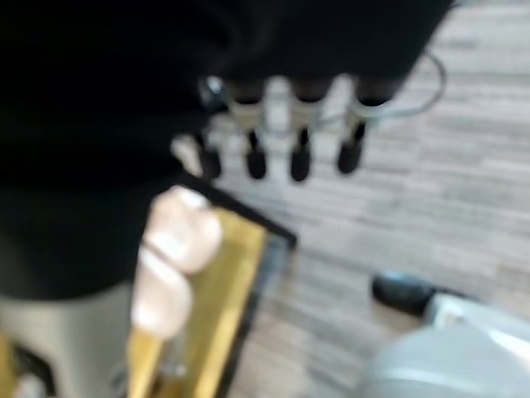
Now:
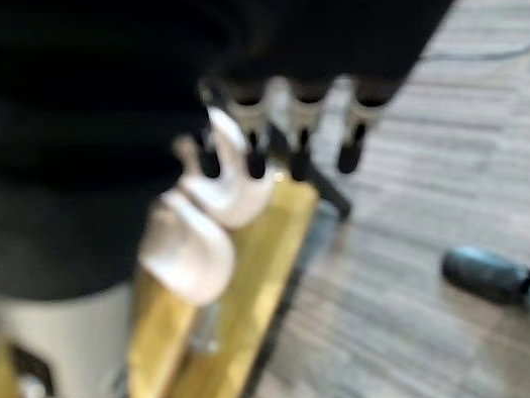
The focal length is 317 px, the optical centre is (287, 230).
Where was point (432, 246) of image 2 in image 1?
[363, 270]
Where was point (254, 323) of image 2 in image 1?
[218, 346]
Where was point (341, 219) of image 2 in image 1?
[290, 248]
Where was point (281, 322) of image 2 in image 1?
[243, 342]
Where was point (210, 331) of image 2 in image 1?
[177, 358]
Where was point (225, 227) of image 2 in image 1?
[183, 272]
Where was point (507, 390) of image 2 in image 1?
hidden
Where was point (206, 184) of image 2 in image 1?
[167, 238]
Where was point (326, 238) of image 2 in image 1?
[278, 266]
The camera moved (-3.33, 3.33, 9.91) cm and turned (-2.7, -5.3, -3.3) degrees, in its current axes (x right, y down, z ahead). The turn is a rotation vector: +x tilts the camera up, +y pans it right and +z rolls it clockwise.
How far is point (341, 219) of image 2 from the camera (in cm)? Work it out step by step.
Same point in image 1: (290, 248)
Lens distortion: small
With the camera's turn undone = (290, 248) rotated by (2.7, 5.3, 3.3) degrees = (319, 234)
Shift in x = 319 - 341 = -22 px
Pixels from centre = 319 - 287 = 32 px
Depth = (focal length * move right - pixels from centre * move ahead) / shift = (317 * (-3.33) - 32 * 9.91) / (-22) = (-1055.61 - 317.12) / (-22) = -1372.73 / (-22) = 62.4 cm
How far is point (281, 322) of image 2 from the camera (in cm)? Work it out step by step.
Same point in image 1: (243, 342)
Lens distortion: small
With the camera's turn undone = (243, 342) rotated by (2.7, 5.3, 3.3) degrees = (267, 323)
Shift in x = 267 - 281 = -14 px
Pixels from centre = 267 - 287 = -20 px
Depth = (focal length * move right - pixels from centre * move ahead) / shift = (317 * (-3.33) - (-20) * 9.91) / (-14) = (-1055.61 - (-198.2)) / (-14) = -857.41 / (-14) = 61.2 cm
